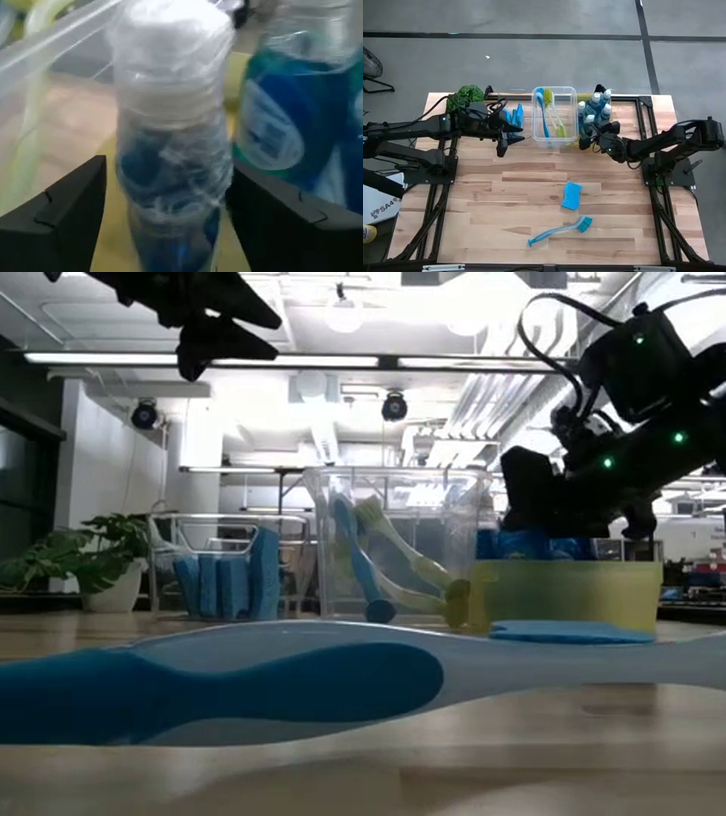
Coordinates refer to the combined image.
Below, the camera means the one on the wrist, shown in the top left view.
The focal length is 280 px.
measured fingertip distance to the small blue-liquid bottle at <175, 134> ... 3.4 cm
